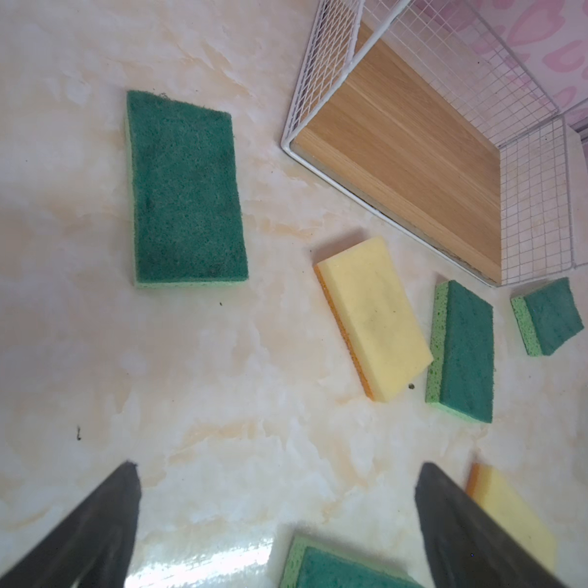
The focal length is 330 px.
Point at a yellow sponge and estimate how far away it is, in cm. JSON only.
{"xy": [360, 282], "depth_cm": 26.6}
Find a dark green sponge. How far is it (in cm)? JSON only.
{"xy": [547, 311], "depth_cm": 40.3}
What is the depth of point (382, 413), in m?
0.277
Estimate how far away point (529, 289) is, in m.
0.436
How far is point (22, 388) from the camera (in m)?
0.169
